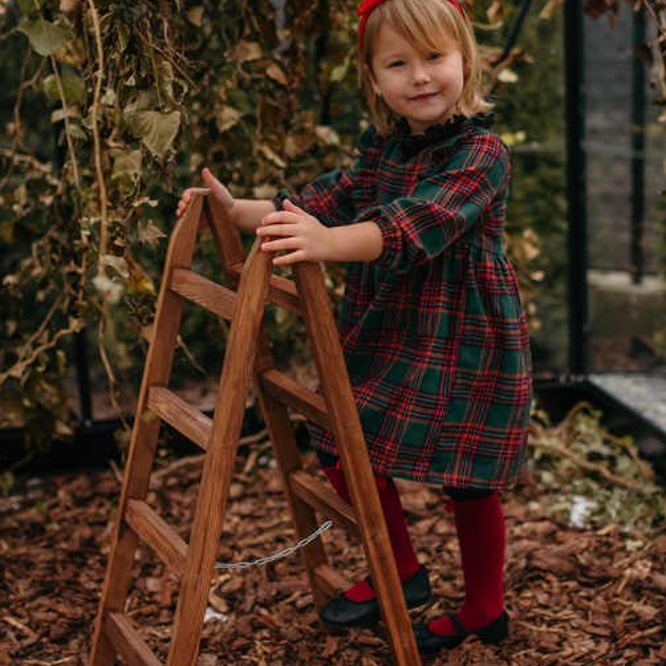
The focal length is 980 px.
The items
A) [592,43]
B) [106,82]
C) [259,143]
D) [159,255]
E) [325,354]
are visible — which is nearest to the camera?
[325,354]

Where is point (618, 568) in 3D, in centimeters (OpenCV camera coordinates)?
(66, 55, 227)

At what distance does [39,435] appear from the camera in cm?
261

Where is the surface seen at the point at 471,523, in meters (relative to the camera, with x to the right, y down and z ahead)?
(0.27, 0.36, 1.87)

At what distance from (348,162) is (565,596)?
4.04 feet

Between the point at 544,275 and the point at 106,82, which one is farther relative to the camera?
the point at 544,275

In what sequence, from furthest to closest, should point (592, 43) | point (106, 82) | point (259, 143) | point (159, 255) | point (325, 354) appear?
point (592, 43)
point (159, 255)
point (259, 143)
point (106, 82)
point (325, 354)

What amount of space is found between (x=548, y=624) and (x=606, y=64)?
7.47ft

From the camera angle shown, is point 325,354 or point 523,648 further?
point 523,648

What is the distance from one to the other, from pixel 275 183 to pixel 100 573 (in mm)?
1050

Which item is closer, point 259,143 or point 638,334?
point 259,143

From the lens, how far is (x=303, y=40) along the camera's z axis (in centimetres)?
269

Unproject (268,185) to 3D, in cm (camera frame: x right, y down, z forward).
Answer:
(-16, -37, 246)

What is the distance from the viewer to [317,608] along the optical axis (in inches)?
79.3

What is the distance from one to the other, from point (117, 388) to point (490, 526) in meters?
1.53

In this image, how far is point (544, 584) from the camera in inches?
88.2

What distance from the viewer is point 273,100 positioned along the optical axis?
2.44 metres

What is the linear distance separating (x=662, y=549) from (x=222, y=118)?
145cm

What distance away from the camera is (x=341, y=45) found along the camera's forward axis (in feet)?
8.43

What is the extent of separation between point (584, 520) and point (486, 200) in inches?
46.5

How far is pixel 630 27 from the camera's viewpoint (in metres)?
3.49

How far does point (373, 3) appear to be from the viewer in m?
1.70

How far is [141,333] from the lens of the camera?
6.09 ft
